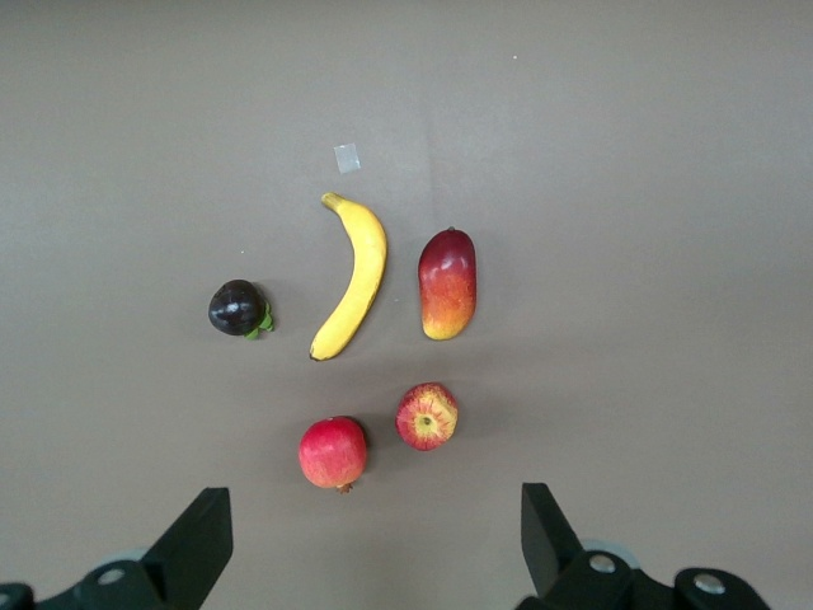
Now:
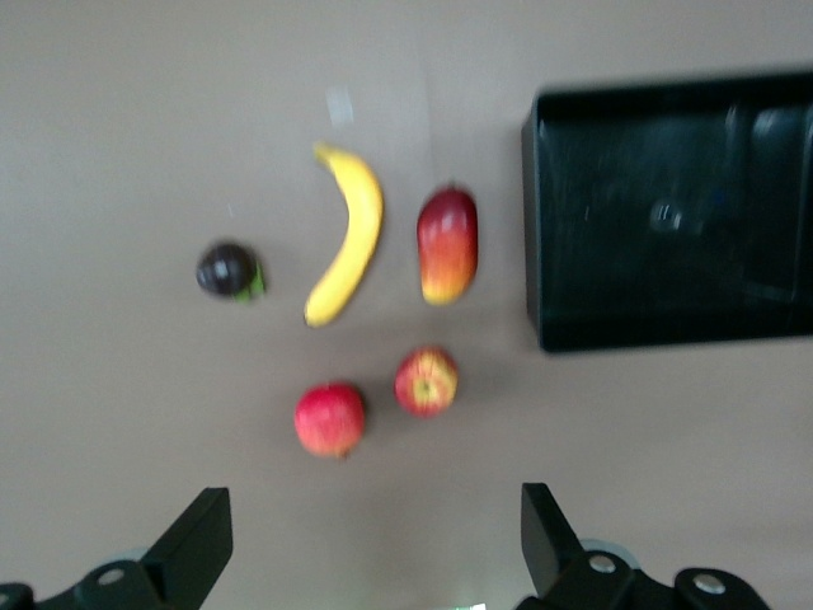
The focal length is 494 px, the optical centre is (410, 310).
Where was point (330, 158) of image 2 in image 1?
[337, 204]
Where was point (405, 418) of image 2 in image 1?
[407, 452]
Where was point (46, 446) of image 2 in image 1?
[55, 479]
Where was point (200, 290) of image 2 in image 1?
[211, 327]
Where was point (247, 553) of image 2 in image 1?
[247, 588]
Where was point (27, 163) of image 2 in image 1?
[55, 207]
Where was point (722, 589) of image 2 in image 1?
on the gripper
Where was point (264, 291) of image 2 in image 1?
[273, 329]
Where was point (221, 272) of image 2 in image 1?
[233, 311]
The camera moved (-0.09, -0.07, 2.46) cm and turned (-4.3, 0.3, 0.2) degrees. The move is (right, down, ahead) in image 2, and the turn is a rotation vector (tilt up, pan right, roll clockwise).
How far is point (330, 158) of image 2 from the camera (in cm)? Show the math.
In image 1: (337, 204)
Lens distortion: small
With the camera's turn undone = (337, 204) rotated by (4.3, -0.3, -0.2) degrees = (332, 165)
Disparity in y = 165 − 158 = 7 px, too small to triangulate
Depth by eye ≈ 50.1 cm
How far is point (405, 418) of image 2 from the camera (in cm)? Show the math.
In image 1: (407, 452)
Lens distortion: small
With the camera's turn undone = (407, 452) rotated by (4.3, -0.3, -0.2) degrees = (405, 413)
Disparity in y = 413 − 418 = -5 px, too small to triangulate
Depth by eye ≈ 58.7 cm
